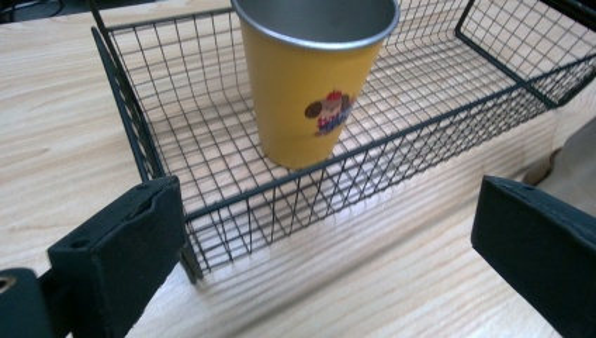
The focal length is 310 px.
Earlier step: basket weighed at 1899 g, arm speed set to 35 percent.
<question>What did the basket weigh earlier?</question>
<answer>1899 g</answer>
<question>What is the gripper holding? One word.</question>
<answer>Nothing</answer>
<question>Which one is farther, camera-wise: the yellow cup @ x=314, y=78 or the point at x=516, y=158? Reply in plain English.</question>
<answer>Looks like the point at x=516, y=158.</answer>
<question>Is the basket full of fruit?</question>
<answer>No, there is no fruit in the basket.</answer>
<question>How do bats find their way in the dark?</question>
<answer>Many bats use echolocation, making sounds and listening for the echoes.</answer>
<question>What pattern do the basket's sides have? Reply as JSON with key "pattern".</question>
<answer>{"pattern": "wire grid"}</answer>
